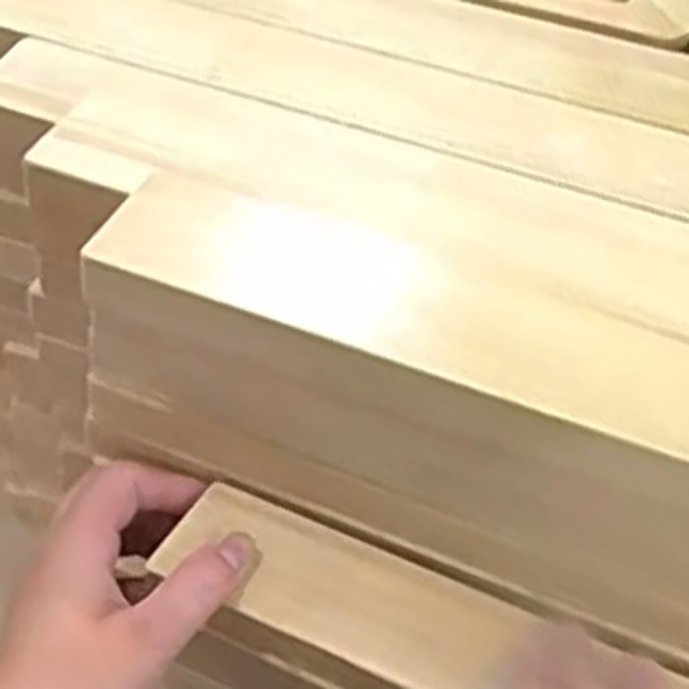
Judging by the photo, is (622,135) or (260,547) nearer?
(260,547)

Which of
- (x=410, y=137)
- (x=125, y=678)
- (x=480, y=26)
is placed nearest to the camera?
(x=125, y=678)

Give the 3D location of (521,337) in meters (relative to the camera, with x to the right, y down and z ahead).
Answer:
(0.059, -0.002, 0.394)

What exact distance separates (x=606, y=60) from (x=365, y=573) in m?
0.27

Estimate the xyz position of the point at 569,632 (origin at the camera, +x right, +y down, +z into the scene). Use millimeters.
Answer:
(83, 106, 435)

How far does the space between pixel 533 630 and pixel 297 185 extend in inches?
7.38

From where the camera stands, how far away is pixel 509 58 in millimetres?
549

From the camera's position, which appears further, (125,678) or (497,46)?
(497,46)

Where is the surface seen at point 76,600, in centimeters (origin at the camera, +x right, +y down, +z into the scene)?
(-9.2, 8.8, 40.5)

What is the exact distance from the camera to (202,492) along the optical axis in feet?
1.51

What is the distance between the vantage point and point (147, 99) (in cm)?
47.7

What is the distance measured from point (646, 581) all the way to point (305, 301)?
159mm

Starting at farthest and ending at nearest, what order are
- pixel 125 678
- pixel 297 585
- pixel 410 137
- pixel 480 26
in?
pixel 480 26
pixel 410 137
pixel 297 585
pixel 125 678

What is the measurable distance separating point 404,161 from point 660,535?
0.18 meters

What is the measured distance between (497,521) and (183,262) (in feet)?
0.48

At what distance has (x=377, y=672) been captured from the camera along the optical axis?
1.394 feet

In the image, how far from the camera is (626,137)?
1.730 ft

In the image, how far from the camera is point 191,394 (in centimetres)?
42.6

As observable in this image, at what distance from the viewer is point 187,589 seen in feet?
1.37

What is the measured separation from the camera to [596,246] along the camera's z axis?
0.46 m

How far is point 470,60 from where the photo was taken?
54.3 cm

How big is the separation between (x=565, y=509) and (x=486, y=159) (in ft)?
0.56

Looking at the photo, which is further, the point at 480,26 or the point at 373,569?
the point at 480,26
